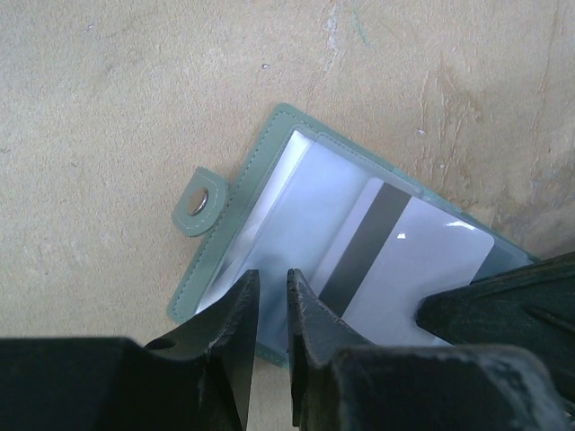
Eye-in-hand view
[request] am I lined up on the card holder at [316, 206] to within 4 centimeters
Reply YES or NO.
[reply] YES
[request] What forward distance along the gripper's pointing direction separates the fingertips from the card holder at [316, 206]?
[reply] I'd say 25 millimeters.
